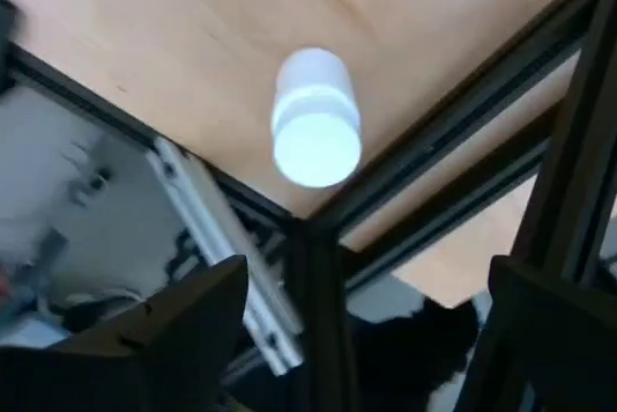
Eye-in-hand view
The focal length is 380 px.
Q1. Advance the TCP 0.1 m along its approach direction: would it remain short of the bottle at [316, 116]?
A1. no

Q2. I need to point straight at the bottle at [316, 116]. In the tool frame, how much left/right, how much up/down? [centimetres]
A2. left 1.7, then up 3.6

